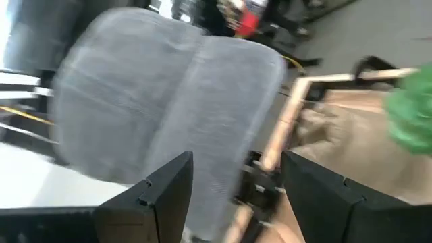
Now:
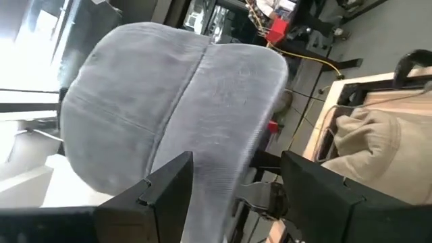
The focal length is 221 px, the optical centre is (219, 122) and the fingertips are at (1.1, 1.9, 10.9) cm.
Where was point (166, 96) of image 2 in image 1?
[167, 82]
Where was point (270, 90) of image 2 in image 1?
[269, 82]
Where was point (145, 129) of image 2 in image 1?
[147, 113]
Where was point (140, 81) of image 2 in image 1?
[142, 66]
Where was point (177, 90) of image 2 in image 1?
[177, 77]
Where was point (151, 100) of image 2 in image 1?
[153, 85]
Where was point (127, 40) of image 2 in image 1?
[126, 26]
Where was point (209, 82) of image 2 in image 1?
[210, 71]
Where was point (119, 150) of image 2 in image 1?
[120, 132]
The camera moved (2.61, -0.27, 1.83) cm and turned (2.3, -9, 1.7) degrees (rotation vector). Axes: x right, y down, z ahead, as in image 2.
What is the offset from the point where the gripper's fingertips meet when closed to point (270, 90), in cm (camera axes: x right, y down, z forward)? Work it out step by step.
Same point in image 1: (269, 82)
Lens distortion: small
With the camera's turn undone = (269, 82) rotated by (-2.3, 9, -1.7) degrees = (306, 87)
Parallax in x = 306 - 270 = 36 px
Pixels from centre = 306 - 219 = 87 px
Depth = (focal length * move right - pixels from centre * move ahead) / parallax = (221 * 2.61 - 87 * 1.83) / 36 = (576.81 - 159.21) / 36 = 417.6 / 36 = 11.6 cm
Right of the camera = (x - centre x) * depth / focal length = (270 - 219) * 11.6 / 221 = 2.7 cm
Down from the camera = (y - centre y) * depth / focal length = (90 - 122) * 11.6 / 221 = -1.7 cm
Offset = (right, down, depth) - fingertips = (2.7, -1.7, 11.6) - (1.1, 1.9, 10.9) = (1.6, -3.6, 0.7) cm
Would closing now pinch that exact spot? no
